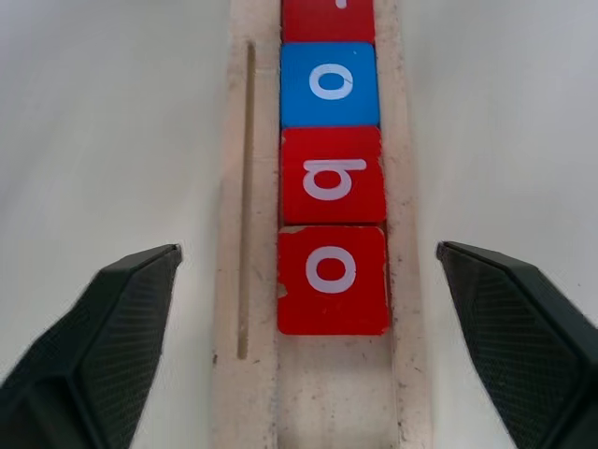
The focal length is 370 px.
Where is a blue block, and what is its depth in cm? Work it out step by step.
Position in the image: (334, 94)
Opposite edges: (281, 85), (376, 82)
Apparent size = √((376 − 281)² + (85 − 82)²) = 95 px
Physical size ≈ 3.0 cm
Distance = focal length × physical size / apparent size = 370 × 3.0 / 95 = 11.7 cm
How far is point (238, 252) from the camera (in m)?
0.108
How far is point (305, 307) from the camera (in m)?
0.099
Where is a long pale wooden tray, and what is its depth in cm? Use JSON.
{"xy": [290, 392], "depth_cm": 10.5}
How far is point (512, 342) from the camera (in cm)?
7.2
